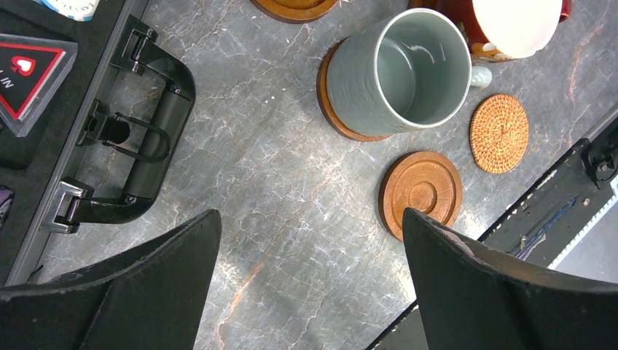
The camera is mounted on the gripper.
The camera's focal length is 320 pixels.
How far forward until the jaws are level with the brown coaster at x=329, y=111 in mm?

165 mm

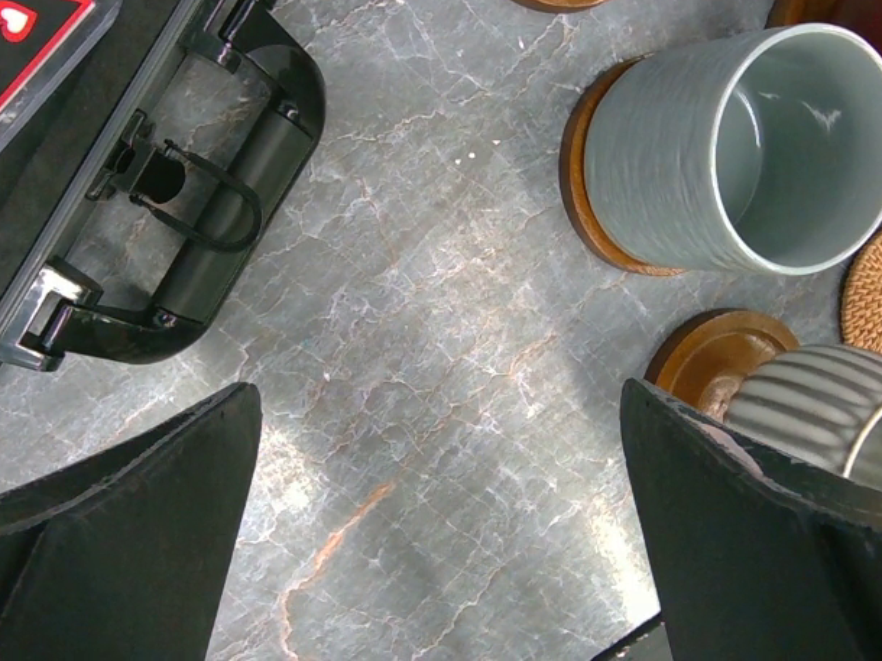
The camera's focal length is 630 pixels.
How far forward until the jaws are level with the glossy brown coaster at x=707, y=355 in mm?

115 mm

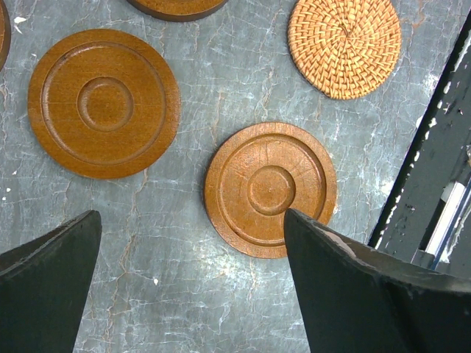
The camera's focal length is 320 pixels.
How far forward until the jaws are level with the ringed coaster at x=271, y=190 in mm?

75 mm

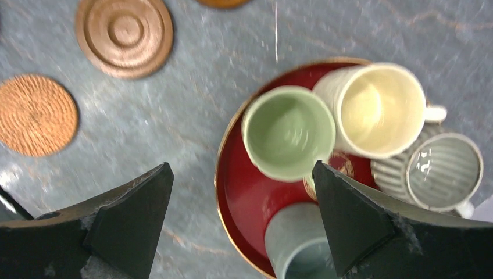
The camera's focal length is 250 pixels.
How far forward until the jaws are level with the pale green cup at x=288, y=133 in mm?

129 mm

